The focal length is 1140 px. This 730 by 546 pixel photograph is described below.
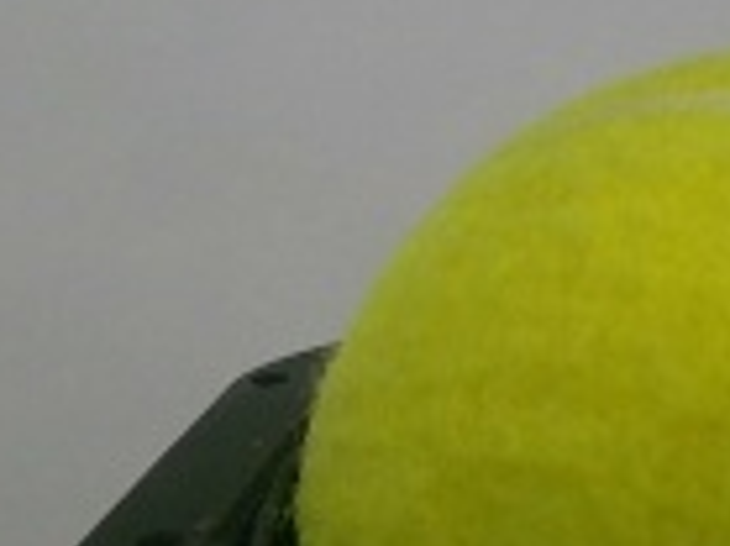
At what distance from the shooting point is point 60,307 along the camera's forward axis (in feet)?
0.697

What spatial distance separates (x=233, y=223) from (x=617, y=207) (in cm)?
17.4

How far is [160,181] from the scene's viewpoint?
0.737 ft

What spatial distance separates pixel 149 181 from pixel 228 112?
0.067ft

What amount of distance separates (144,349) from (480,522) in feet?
0.547

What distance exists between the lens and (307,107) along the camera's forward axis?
0.766 feet

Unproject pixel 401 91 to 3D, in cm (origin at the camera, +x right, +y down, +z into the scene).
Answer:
(0.8, -3.6, 23.6)

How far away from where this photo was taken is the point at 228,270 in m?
0.217

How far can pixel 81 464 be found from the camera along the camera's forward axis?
20.0 centimetres

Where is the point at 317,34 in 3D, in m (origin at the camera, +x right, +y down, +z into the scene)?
(-0.008, -0.047, 0.242)

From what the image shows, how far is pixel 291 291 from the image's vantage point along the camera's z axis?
21.5cm

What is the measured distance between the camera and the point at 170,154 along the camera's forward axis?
227mm

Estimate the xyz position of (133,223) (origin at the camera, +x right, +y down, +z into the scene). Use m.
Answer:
(-0.039, -0.008, 0.220)

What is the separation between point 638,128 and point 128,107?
186mm

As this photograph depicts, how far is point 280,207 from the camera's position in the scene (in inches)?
8.78

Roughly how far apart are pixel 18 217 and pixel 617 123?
0.179m

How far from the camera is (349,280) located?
0.712ft
